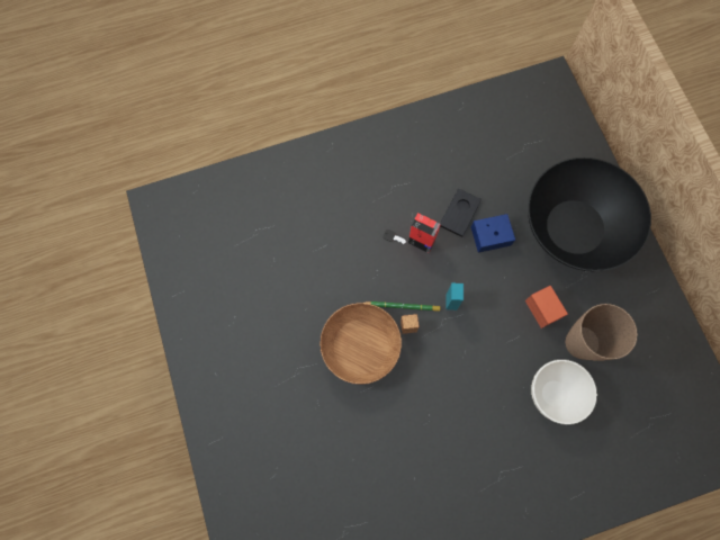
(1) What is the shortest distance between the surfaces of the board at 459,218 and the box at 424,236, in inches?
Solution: 1.2 inches
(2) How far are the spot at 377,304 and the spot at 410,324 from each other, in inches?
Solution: 3.3 inches
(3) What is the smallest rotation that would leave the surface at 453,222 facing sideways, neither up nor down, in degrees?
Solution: 90 degrees
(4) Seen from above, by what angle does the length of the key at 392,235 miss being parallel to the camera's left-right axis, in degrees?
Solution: 25 degrees
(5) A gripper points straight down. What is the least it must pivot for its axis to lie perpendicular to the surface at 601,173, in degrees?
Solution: 60 degrees
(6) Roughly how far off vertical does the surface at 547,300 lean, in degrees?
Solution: 90 degrees
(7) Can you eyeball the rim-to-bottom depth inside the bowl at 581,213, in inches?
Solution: 2.8 inches
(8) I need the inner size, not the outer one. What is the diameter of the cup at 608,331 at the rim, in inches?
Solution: 3.3 inches
